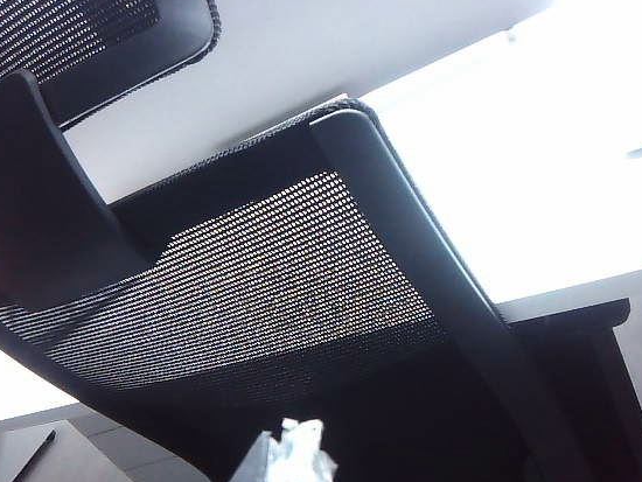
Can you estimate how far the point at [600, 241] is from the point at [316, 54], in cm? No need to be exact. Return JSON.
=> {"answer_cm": 80}
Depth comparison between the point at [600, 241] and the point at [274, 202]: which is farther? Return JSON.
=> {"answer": "point at [600, 241]"}
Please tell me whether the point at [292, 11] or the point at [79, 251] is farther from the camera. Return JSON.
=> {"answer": "point at [292, 11]"}
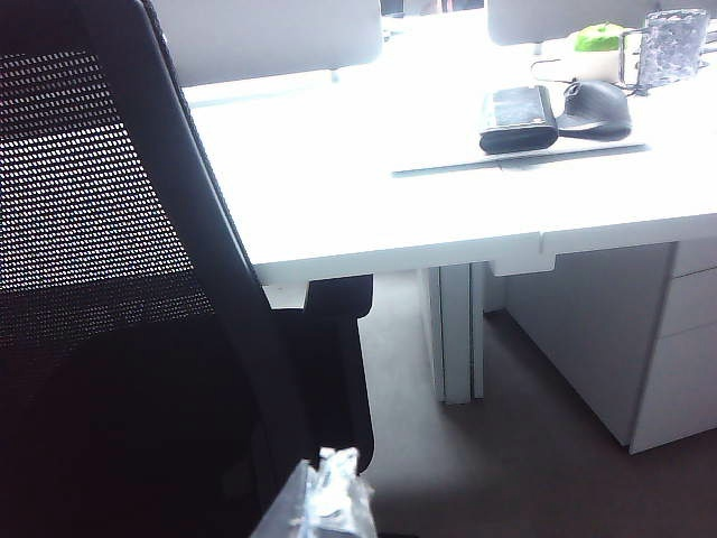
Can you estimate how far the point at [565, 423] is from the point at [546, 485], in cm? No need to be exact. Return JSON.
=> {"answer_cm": 19}
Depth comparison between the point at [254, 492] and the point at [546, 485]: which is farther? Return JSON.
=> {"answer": "point at [546, 485]"}
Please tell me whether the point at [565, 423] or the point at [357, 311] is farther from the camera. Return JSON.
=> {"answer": "point at [565, 423]"}
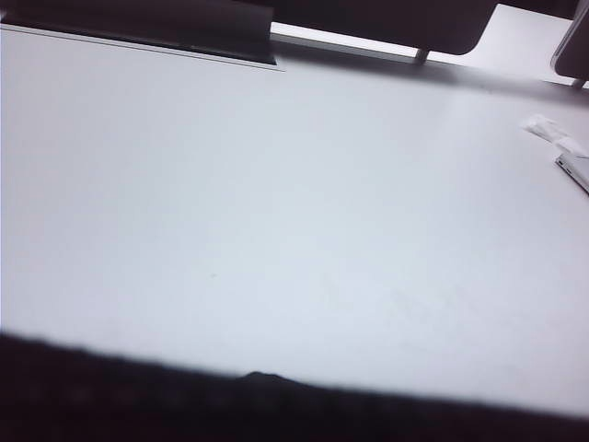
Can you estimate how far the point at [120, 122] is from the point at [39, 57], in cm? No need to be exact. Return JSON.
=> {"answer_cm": 19}
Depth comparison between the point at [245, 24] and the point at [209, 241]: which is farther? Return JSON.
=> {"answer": "point at [245, 24]"}
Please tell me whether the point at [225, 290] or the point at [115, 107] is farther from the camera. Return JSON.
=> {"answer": "point at [115, 107]"}
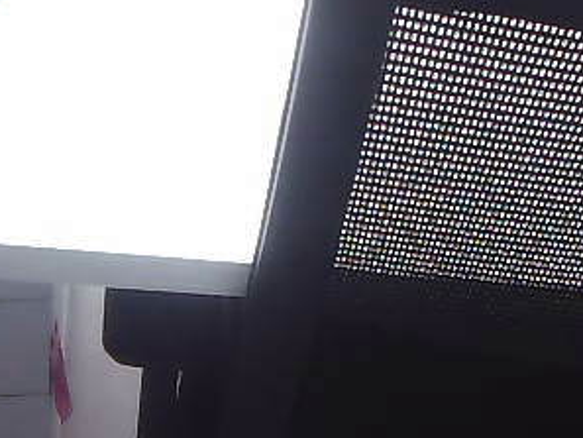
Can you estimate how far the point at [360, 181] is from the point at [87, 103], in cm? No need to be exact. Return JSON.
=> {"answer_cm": 28}
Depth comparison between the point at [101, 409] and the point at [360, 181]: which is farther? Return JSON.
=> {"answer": "point at [101, 409]"}
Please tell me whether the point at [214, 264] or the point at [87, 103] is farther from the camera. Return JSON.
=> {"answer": "point at [87, 103]"}
